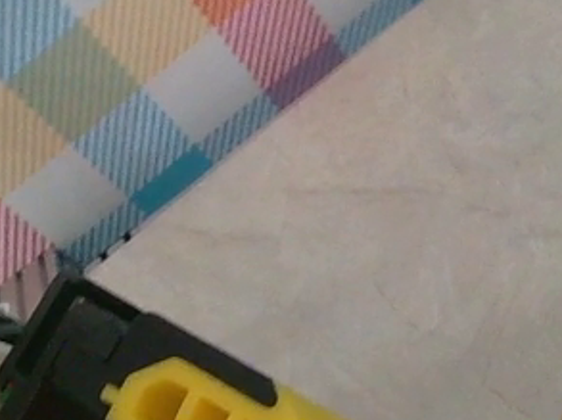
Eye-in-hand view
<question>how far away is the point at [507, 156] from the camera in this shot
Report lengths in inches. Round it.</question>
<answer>Approx. 20 in</answer>
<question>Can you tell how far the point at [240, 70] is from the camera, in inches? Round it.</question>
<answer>Approx. 29 in</answer>
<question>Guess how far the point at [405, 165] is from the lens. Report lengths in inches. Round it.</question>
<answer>Approx. 22 in</answer>
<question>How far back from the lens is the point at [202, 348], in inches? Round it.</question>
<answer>Approx. 7 in</answer>
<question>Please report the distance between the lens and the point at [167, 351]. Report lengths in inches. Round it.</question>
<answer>Approx. 7 in</answer>
